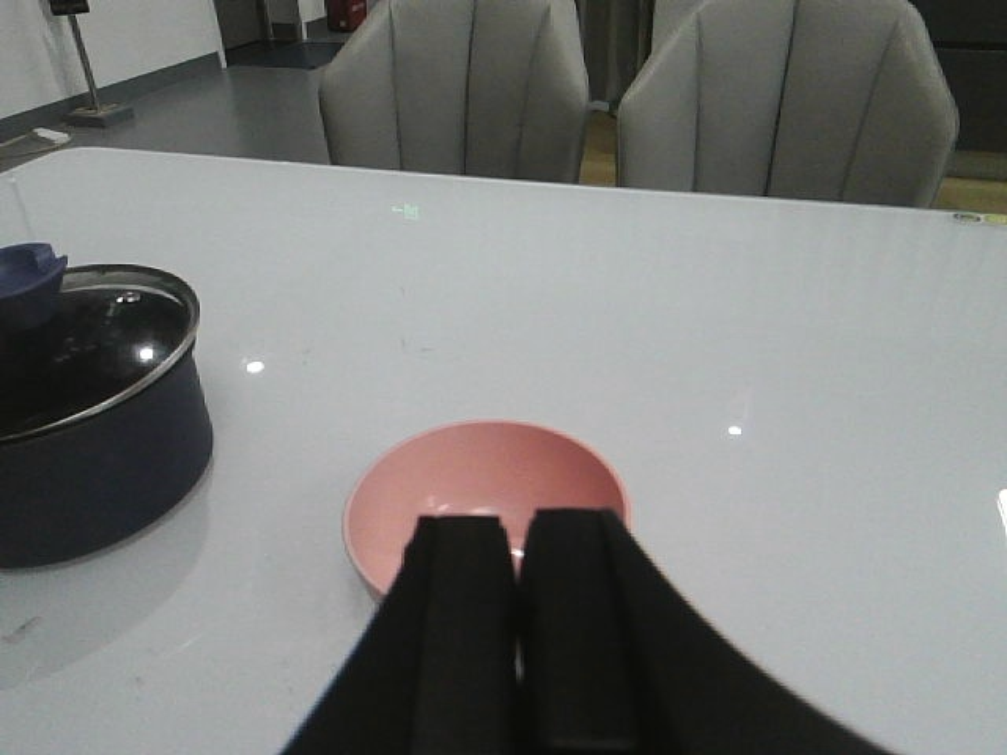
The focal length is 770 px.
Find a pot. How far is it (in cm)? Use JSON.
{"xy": [106, 433], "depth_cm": 39.0}
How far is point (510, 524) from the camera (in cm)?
41.4
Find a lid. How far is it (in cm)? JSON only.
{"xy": [120, 326], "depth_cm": 45.3}
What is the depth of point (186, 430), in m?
0.445
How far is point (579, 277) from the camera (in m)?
0.704
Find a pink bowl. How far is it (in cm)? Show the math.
Pixel: (505, 471)
Edges: (343, 527), (604, 463)
Span in the image = √((604 - 343)² + (527 - 463)²) = 269 px
Actual span ≈ 13.3 cm
Depth = focal length × actual span / span in the image = 770 × 13.3 / 269 = 38.1 cm
